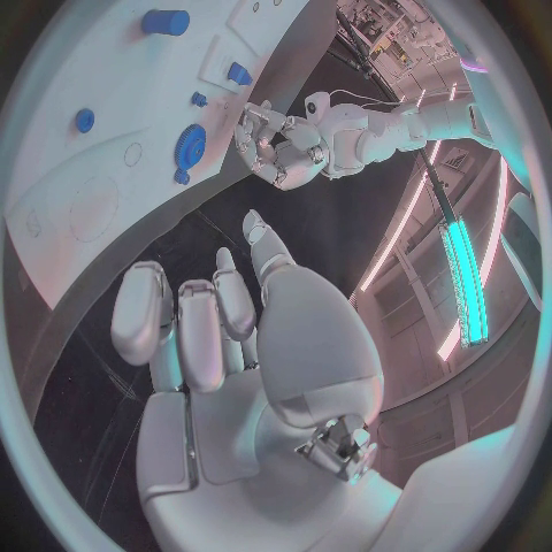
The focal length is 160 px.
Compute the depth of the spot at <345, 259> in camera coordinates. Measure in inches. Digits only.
40.7
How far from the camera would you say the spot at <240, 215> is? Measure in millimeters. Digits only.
853
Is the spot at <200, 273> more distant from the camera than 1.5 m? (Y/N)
N.
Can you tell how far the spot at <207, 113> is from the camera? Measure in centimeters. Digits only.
17.7
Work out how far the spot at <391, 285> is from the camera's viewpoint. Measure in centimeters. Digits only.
239.1
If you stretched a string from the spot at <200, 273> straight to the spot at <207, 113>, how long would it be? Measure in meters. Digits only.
0.620
